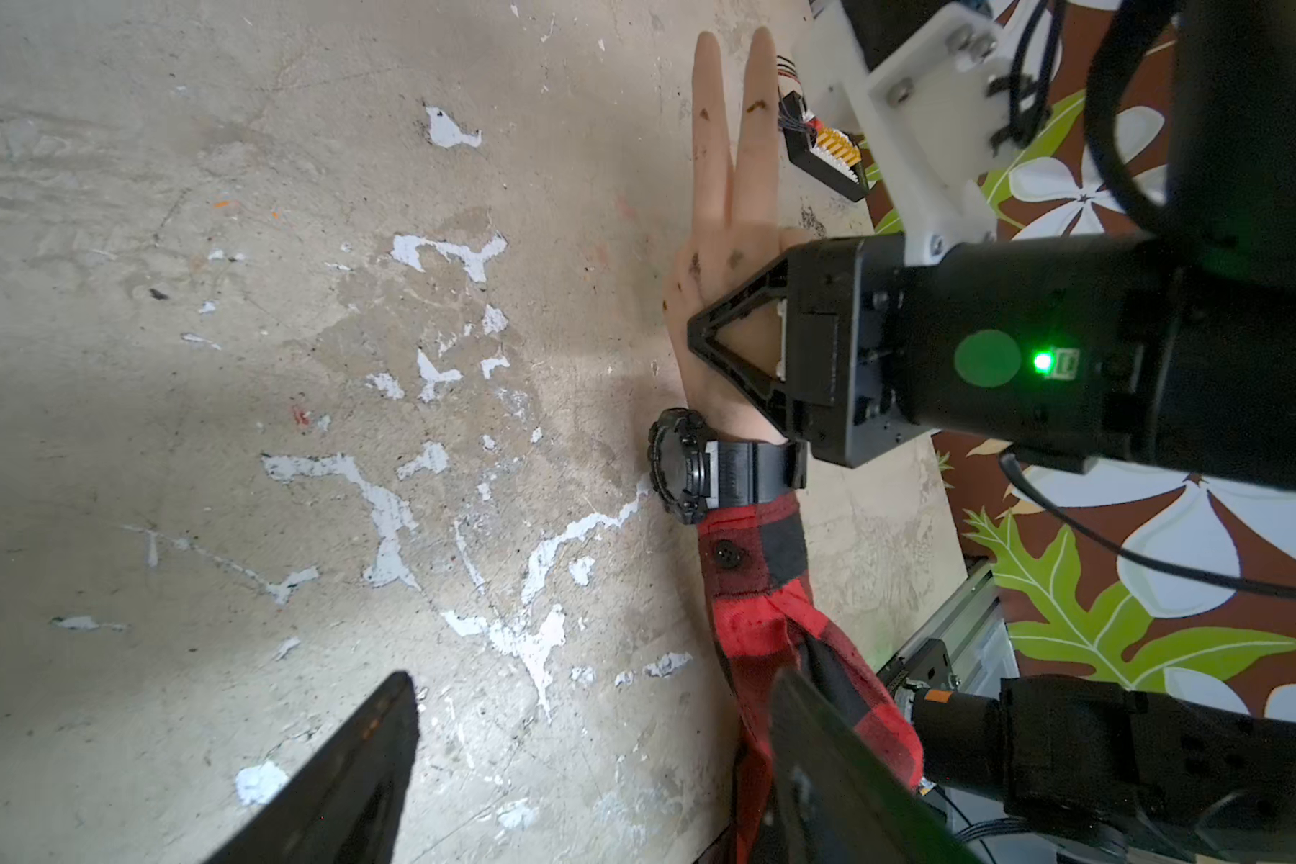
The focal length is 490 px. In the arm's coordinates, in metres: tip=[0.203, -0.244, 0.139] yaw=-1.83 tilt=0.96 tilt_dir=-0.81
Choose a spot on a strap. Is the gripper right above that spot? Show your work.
Strap: at (760, 472)
Spot straight below the gripper: (404, 644)
Gap right in the image ≈ 0.139 m
Gap up in the image ≈ 0.070 m
Image right, in the arm's axes = (cos(yaw), sin(yaw)) = (cos(-1.83), sin(-1.83)) = (-0.256, -0.967)
Image up, in the arm's axes = (-sin(yaw), cos(yaw)) = (0.967, -0.256)
Move = gap right × image right + gap up × image up = 0.139 × (-0.256, -0.967) + 0.070 × (0.967, -0.256) = (0.032, -0.152) m
New position = tip + move = (0.203, -0.244) + (0.032, -0.152) = (0.235, -0.396) m
Length of the move = √(0.032² + (-0.152)²) = 0.155 m
Lined up (within 0.02 m)? 0.155 ≥ 0.02, so no
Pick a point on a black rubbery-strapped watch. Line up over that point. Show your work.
Black rubbery-strapped watch: at (708, 472)
Spot straight below the gripper: (404, 644)
Gap right in the image ≈ 0.119 m
Gap up in the image ≈ 0.070 m
Image right, in the arm's axes = (cos(yaw), sin(yaw)) = (cos(-1.83), sin(-1.83)) = (-0.256, -0.967)
Image up, in the arm's axes = (-sin(yaw), cos(yaw)) = (0.967, -0.256)
Move = gap right × image right + gap up × image up = 0.119 × (-0.256, -0.967) + 0.070 × (0.967, -0.256) = (0.037, -0.133) m
New position = tip + move = (0.203, -0.244) + (0.037, -0.133) = (0.240, -0.377) m
Length of the move = √(0.037² + (-0.133)²) = 0.138 m
Already lined up (within 0.02 m)? 0.138 ≥ 0.02, so no
